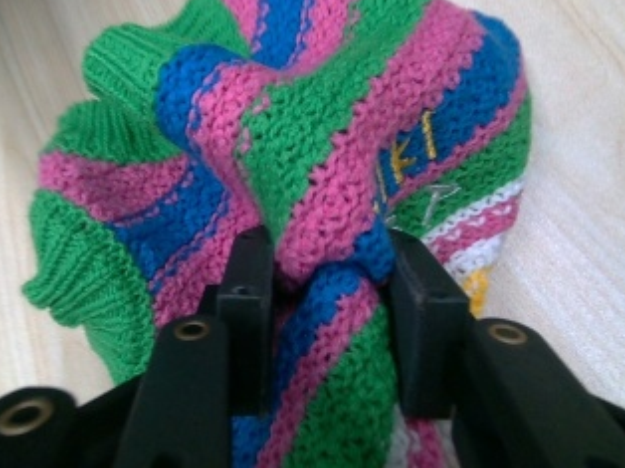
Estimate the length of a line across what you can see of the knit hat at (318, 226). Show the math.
Actual size ≈ 10.4 cm
Edges: (41, 180), (496, 256)
Size in the image = √((496 - 41)² + (256 - 180)²) = 461 px
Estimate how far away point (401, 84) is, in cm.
8.2
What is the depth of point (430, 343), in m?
0.070
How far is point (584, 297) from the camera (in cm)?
11.3
